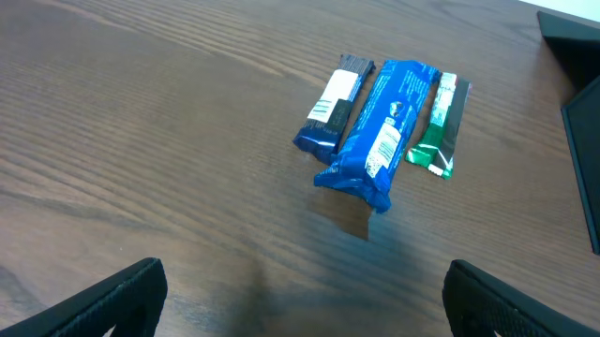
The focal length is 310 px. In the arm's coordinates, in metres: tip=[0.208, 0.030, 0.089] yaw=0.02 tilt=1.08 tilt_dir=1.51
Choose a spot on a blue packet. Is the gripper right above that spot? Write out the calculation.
Blue packet: at (359, 174)
Where the gripper would land: (275, 327)
Offset right in the picture ≈ 0.049 m
Offset up in the picture ≈ 0.089 m
Picture right, in the arm's axes = (cos(yaw), sin(yaw)) = (cos(0.02), sin(0.02)) = (1.000, 0.020)
Picture up, in the arm's axes = (-sin(yaw), cos(yaw)) = (-0.020, 1.000)
Move = offset right × picture right + offset up × picture up = 0.049 × (1.000, 0.020) + 0.089 × (-0.020, 1.000) = (0.047, 0.090) m
Target = tip + move = (0.208, 0.030) + (0.047, 0.090) = (0.255, 0.120) m
Length of the move = √(0.047² + 0.090²) = 0.102 m
Lined up (within 0.02 m)? 0.102 ≥ 0.02, so no
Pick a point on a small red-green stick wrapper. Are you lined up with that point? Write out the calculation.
Small red-green stick wrapper: at (422, 153)
Where the gripper would land: (275, 327)
Offset right in the picture ≈ 0.113 m
Offset up in the picture ≈ 0.130 m
Picture right, in the arm's axes = (cos(yaw), sin(yaw)) = (cos(0.02), sin(0.02)) = (1.000, 0.020)
Picture up, in the arm's axes = (-sin(yaw), cos(yaw)) = (-0.020, 1.000)
Move = offset right × picture right + offset up × picture up = 0.113 × (1.000, 0.020) + 0.130 × (-0.020, 1.000) = (0.110, 0.132) m
Target = tip + move = (0.208, 0.030) + (0.110, 0.132) = (0.318, 0.162) m
Length of the move = √(0.110² + 0.132²) = 0.172 m
Lined up (within 0.02 m)? 0.172 ≥ 0.02, so no
